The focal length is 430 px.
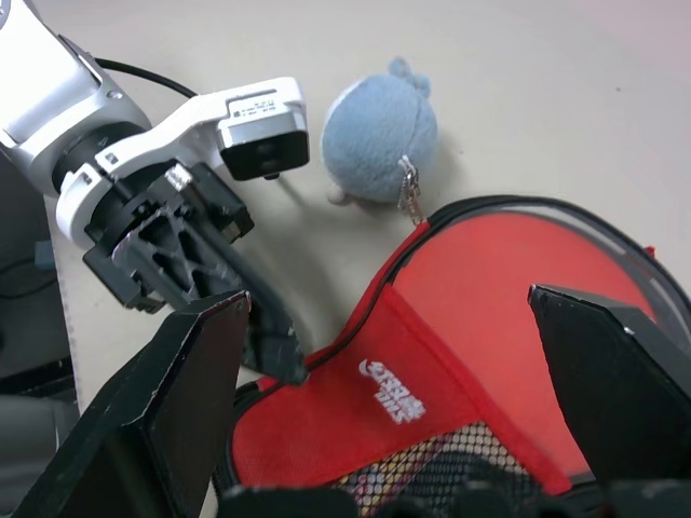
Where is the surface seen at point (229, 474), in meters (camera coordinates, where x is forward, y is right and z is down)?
(0.177, -0.046, 0.090)

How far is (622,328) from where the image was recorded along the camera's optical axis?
0.07m

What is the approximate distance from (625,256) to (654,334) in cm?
22.8

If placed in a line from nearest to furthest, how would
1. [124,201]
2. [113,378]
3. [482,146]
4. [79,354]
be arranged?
1. [113,378]
2. [124,201]
3. [79,354]
4. [482,146]

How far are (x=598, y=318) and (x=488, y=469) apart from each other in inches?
5.71

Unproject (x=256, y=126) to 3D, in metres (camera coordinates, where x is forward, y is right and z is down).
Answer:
(0.177, -0.035, -0.055)

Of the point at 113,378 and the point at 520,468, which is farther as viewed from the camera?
the point at 520,468

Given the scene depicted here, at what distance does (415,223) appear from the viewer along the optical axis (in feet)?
0.90

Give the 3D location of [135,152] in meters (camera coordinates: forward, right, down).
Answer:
(0.166, -0.080, -0.042)

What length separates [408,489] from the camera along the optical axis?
0.18 meters

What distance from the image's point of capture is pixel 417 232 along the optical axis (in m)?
0.26

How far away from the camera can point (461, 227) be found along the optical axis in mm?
262

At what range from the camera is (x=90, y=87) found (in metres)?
0.18

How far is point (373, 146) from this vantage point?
239 mm

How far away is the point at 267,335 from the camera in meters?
0.14

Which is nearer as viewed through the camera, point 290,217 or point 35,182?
point 35,182

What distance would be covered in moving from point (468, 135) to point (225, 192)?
22.1cm

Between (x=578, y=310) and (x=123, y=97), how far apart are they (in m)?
0.20

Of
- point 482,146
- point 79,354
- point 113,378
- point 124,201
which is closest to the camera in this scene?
point 113,378

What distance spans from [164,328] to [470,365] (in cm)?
18.0

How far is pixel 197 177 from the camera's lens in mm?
177

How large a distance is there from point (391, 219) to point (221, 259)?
0.15 meters

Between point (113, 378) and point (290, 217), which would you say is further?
point (290, 217)
